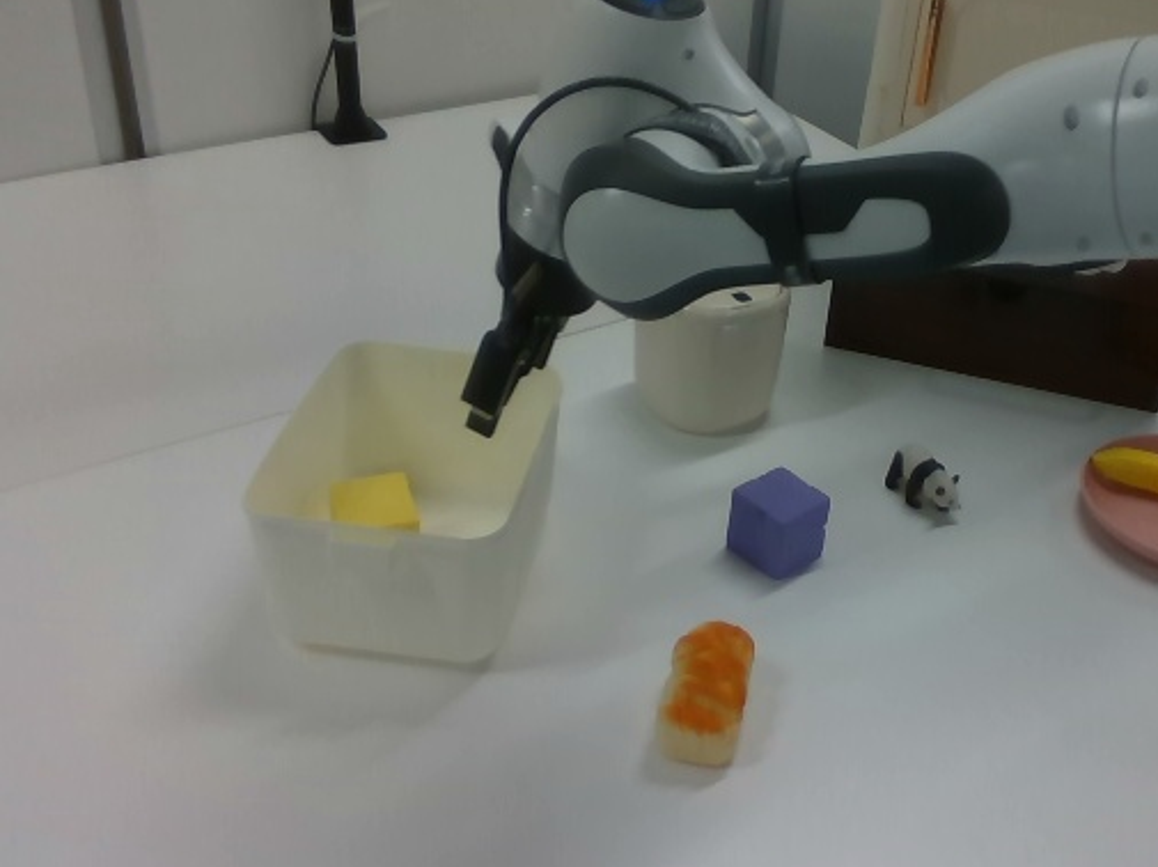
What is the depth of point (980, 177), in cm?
67.6
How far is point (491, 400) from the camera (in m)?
0.952
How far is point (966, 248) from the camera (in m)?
0.692
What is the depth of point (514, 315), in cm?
94.7
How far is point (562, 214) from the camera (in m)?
0.768
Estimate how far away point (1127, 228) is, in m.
0.681
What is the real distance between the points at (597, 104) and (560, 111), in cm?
2.7
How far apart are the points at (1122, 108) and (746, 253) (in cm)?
20.0
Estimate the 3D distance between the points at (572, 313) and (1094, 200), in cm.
39.6
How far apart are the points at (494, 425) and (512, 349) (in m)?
0.090
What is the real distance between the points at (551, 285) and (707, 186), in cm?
22.5
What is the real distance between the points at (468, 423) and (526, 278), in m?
0.130
